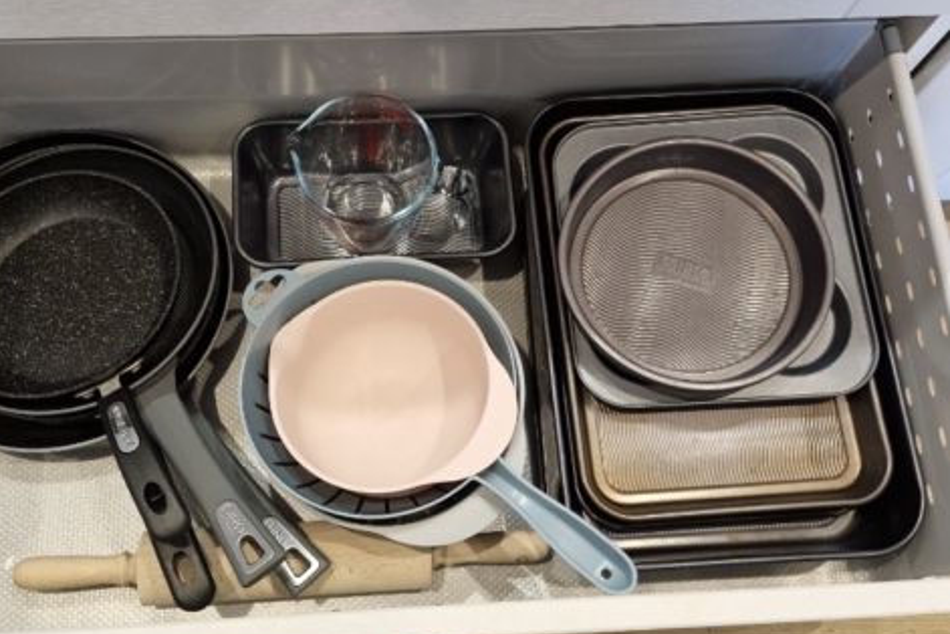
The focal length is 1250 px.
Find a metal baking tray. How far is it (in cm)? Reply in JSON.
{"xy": [565, 390], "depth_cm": 98.8}
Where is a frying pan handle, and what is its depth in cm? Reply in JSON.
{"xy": [158, 501], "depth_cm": 95.7}
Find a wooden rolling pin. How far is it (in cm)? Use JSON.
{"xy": [339, 580], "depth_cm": 98.1}
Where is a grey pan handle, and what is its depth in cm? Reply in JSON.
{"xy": [212, 485], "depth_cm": 96.2}
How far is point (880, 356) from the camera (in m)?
0.979
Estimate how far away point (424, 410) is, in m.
1.005
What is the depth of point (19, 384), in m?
1.036
